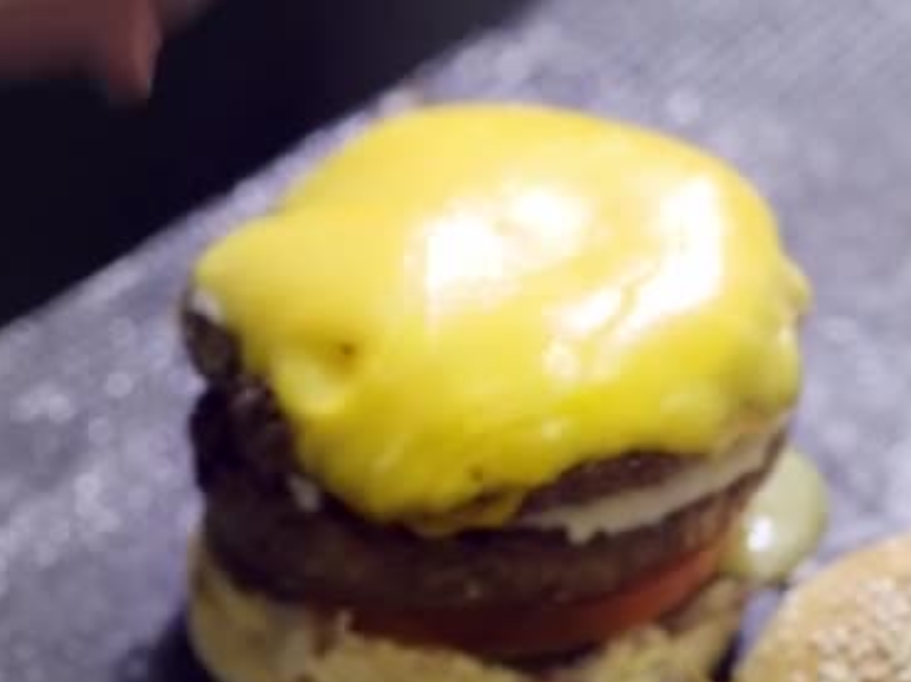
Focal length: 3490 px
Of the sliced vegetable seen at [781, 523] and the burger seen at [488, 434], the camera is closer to the burger.
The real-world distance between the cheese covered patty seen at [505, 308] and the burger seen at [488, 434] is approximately 2.6 cm.
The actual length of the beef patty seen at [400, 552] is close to 9.5 cm.
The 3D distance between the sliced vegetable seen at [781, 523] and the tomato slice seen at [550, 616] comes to 7.9 cm.
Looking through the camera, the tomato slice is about 64.1 cm away.
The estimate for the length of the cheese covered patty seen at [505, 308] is 10.9 cm.
